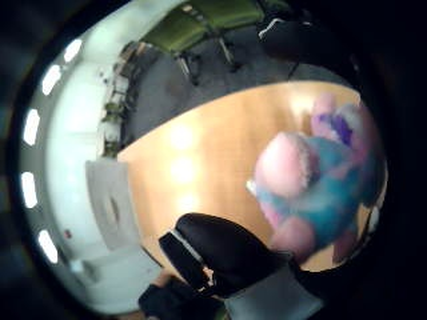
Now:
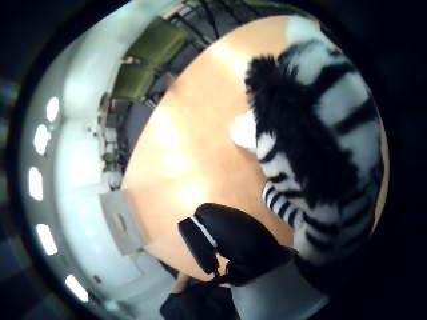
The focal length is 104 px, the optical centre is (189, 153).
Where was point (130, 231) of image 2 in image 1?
[123, 223]
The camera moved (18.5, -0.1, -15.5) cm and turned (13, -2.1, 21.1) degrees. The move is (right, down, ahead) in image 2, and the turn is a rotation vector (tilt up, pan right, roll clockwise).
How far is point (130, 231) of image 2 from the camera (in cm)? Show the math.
In image 1: (123, 223)
Lens distortion: too large to triangulate
Depth by eye ≈ 38.2 cm
